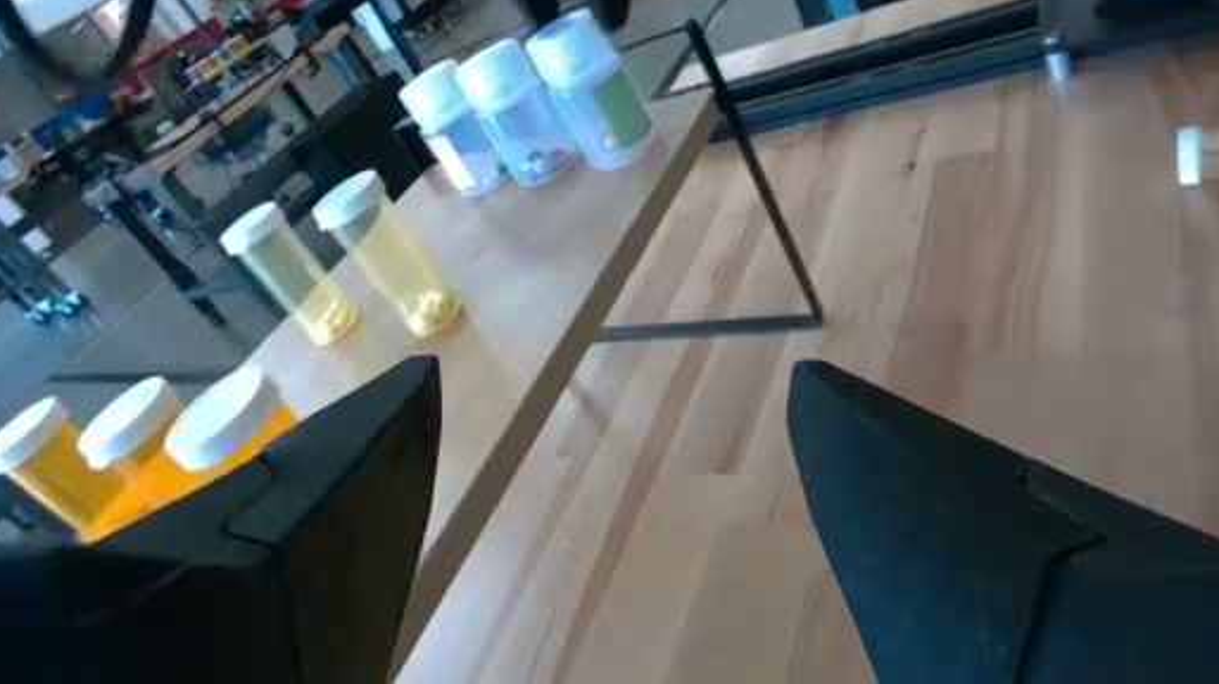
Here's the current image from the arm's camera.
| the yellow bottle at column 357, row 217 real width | 2cm |
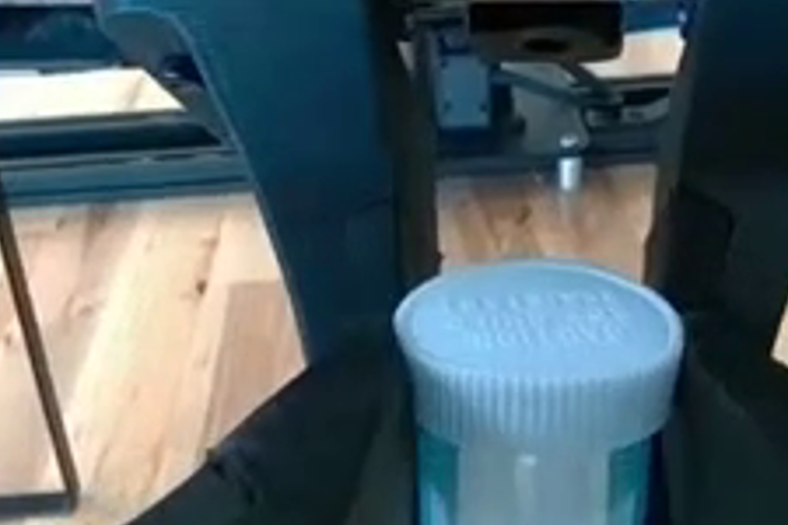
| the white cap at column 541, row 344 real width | 2cm |
